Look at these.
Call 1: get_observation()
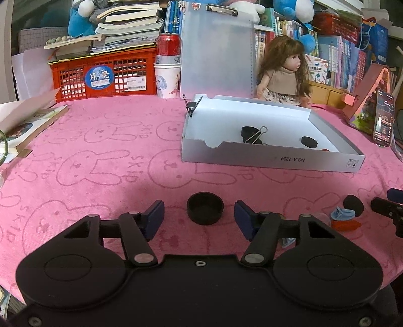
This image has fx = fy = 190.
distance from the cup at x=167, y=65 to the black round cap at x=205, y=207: 15.8 inches
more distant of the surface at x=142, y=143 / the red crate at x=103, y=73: The red crate at x=103, y=73
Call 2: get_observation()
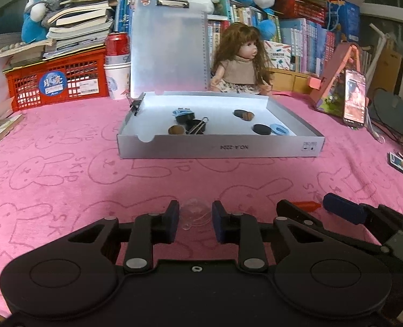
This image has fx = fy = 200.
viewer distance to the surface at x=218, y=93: 17.1 inches
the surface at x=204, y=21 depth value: 19.3 inches
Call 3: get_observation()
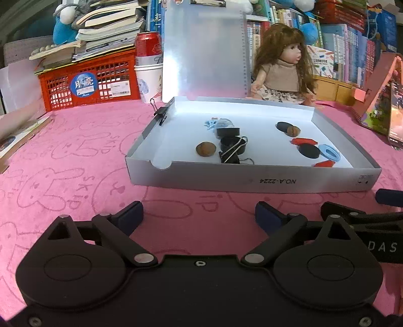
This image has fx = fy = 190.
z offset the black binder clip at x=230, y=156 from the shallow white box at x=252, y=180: 1.8 inches
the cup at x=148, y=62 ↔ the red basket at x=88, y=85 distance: 8.9 inches
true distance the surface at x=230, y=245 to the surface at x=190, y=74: 15.9 inches
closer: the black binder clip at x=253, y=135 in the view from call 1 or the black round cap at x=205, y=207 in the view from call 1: The black round cap
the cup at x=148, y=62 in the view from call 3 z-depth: 15.2 inches
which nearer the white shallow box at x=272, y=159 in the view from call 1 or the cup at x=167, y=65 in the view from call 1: The white shallow box
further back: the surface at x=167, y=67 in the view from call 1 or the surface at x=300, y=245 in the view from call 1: The surface at x=167, y=67 in the view from call 1
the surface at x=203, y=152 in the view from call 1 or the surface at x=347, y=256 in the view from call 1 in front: The surface at x=347, y=256 in the view from call 1
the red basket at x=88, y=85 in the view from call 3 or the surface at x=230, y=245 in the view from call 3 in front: The surface at x=230, y=245 in the view from call 3
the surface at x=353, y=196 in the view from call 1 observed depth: 7.3 inches
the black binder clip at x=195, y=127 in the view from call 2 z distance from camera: 11.8 inches
